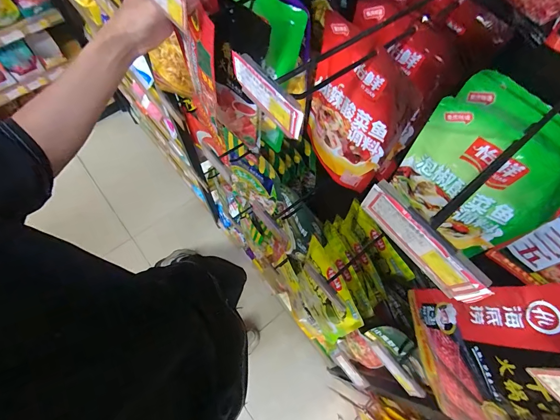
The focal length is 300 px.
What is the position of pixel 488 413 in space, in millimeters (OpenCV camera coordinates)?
(211, 207, 300)

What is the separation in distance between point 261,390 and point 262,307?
0.346 meters

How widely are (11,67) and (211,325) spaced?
5.067 ft

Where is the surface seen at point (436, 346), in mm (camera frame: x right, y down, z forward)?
(192, 167, 362)

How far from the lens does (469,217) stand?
0.408m

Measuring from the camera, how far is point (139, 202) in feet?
5.402

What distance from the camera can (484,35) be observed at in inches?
15.90

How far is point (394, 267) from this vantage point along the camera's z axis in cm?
61.7

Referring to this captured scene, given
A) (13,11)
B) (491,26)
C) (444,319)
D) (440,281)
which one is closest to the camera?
(440,281)

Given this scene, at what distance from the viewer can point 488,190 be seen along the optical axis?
369 mm

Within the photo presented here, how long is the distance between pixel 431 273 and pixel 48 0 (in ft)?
5.733

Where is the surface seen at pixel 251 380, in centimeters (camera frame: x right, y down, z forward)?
(-12.7, 76.6, 134.0)

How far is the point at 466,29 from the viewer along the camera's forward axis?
1.343 ft

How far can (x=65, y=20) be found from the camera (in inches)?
52.20

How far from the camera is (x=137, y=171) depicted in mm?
1630

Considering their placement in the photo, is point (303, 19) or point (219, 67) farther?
point (219, 67)

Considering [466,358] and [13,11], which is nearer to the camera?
[466,358]

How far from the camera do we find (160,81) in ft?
2.008

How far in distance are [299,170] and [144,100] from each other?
0.725 metres

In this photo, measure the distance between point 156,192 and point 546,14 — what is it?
1643mm

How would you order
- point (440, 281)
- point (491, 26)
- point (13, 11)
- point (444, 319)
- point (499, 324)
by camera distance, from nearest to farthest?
point (440, 281), point (499, 324), point (444, 319), point (491, 26), point (13, 11)

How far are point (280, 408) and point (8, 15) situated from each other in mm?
1976

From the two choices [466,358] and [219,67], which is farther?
[219,67]
